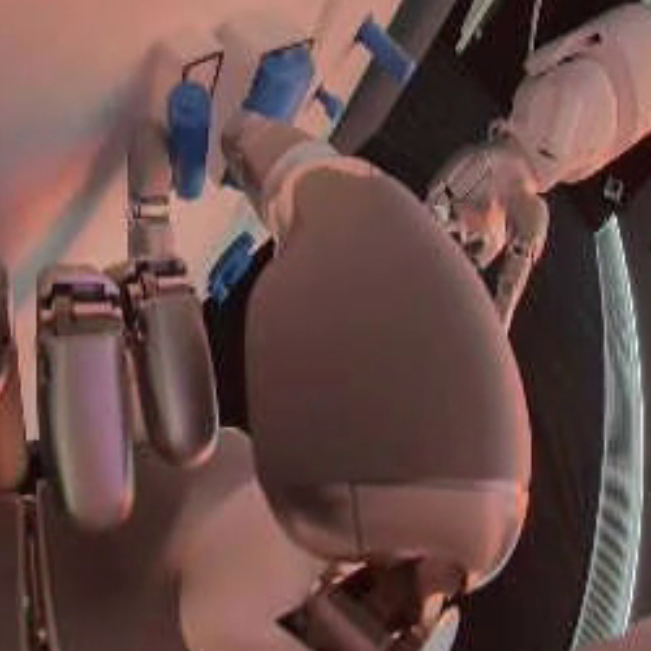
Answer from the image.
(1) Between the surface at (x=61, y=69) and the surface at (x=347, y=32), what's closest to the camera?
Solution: surface at (x=61, y=69)
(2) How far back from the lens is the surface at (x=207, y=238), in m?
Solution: 0.270
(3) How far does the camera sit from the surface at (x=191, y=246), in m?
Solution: 0.249
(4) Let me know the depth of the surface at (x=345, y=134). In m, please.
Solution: 0.467
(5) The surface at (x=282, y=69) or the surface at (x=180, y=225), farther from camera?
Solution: surface at (x=180, y=225)
